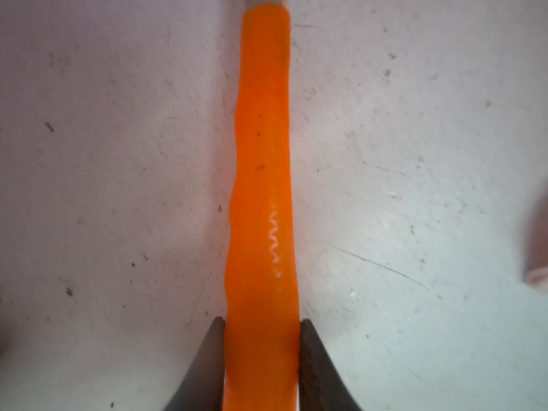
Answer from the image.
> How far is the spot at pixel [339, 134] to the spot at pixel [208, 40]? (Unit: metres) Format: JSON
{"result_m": 0.061}
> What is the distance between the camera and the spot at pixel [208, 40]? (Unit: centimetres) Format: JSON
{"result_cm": 8.6}
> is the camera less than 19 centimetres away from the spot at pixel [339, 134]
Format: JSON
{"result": true}
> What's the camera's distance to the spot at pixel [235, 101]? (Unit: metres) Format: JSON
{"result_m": 0.090}
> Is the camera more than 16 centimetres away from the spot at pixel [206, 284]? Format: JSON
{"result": false}
